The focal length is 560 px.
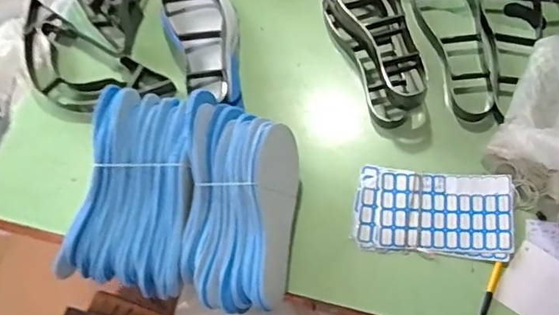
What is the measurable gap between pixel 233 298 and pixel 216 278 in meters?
0.036

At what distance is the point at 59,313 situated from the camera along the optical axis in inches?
60.32

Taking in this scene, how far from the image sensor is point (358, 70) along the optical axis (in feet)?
2.896

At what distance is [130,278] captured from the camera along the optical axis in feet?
2.589

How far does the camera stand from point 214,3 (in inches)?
36.48

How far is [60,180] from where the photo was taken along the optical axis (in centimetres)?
91.0

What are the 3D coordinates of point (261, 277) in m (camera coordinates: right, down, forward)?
(-0.021, 0.160, 0.744)

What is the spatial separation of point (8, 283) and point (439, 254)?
124.3 cm

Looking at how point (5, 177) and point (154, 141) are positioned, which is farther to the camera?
point (5, 177)

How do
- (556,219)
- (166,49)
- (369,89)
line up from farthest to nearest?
1. (166,49)
2. (369,89)
3. (556,219)

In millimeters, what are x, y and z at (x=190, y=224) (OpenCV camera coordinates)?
(-117, 93, 787)

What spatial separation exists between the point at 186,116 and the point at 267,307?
28.0 centimetres

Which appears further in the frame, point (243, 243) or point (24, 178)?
point (24, 178)

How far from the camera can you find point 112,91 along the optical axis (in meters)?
0.845

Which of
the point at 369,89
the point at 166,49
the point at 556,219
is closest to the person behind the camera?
the point at 556,219

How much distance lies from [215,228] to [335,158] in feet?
0.706

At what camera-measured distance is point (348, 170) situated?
865 mm

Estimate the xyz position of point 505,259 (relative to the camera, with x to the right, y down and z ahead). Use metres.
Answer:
(0.325, 0.147, 0.751)

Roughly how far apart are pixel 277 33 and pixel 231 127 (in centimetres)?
22.1

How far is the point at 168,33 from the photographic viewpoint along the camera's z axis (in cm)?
95.5

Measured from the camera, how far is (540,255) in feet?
2.467

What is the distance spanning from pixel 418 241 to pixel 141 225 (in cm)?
38.6

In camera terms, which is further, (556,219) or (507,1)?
(507,1)
